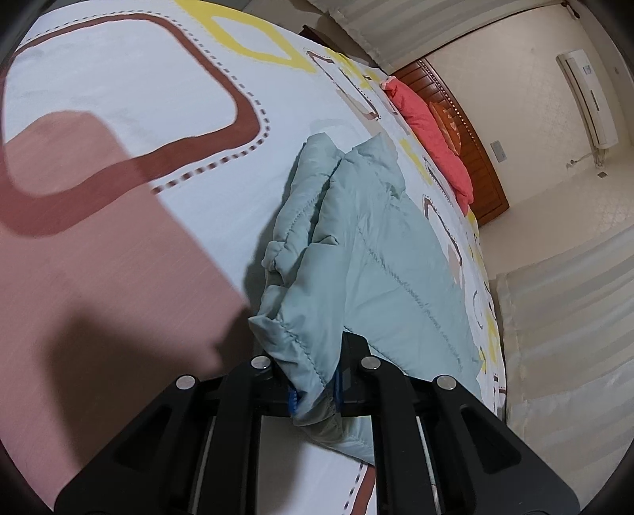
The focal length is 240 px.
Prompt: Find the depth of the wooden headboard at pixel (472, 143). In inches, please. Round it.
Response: 55 in

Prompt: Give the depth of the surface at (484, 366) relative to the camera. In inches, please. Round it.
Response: 21 in

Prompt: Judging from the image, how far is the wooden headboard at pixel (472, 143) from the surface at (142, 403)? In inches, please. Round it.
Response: 79 in

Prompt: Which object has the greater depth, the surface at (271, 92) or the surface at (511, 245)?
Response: the surface at (511, 245)

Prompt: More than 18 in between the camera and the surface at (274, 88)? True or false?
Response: false

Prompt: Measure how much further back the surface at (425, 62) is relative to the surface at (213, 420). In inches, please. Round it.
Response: 44 in

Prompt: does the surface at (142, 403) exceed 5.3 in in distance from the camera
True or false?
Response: false

